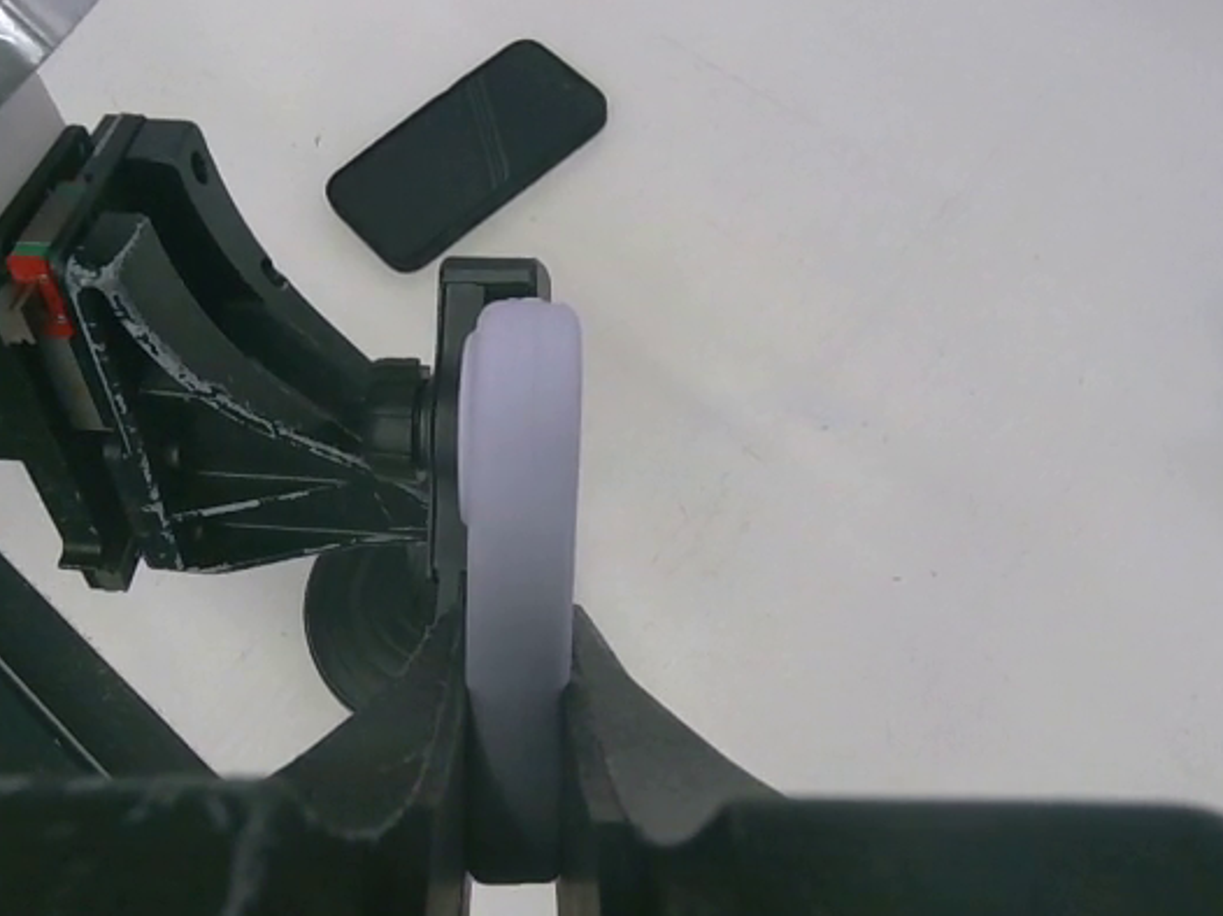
**how long is the phone located at <519, 112>
[centimeters] Round it.**
I'd guess 15 centimetres.

**The phone located at <519, 112> — depth (centimeters)? Round it.**
Its depth is about 49 centimetres.

